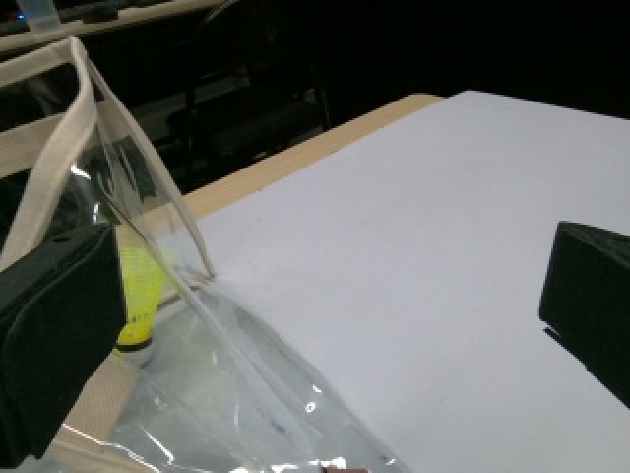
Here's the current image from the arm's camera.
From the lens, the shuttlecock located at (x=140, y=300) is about eleven inches away.
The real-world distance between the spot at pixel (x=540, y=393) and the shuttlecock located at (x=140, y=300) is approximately ten inches.
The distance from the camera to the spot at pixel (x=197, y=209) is twenty inches.
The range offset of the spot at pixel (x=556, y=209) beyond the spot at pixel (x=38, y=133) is six inches.
